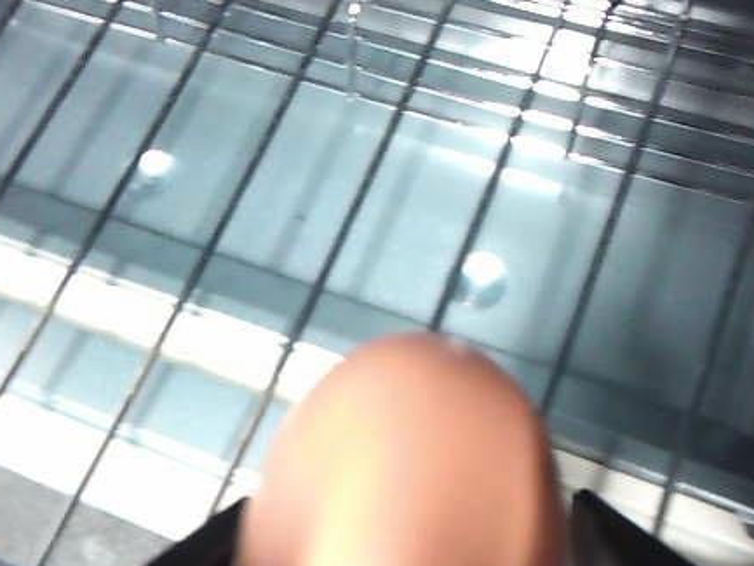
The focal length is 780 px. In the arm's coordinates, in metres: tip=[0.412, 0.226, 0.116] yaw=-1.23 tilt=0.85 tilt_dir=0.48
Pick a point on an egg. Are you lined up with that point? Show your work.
Egg: pixel (399, 532)
Spot straight below the gripper: (418, 518)
Gap right in the picture ≈ 0.003 m
Gap up in the picture ≈ -0.010 m
Picture right, in the arm's axes = (cos(yaw), sin(yaw)) = (cos(-1.23), sin(-1.23)) = (0.334, -0.942)
Picture up, in the arm's axes = (-sin(yaw), cos(yaw)) = (0.942, 0.334)
Move = gap right · picture right + gap up · picture up = 0.003 · (0.334, -0.942) + (-0.010) · (0.942, 0.334) = (-0.008, -0.006) m
Goal = tip + move = (0.412, 0.226) + (-0.008, -0.006) = (0.404, 0.220) m
Distance to move = √((-0.008)² + (-0.006)²) = 0.010 m
Lined up (within 0.02 m)? 0.010 < 0.02, so yes
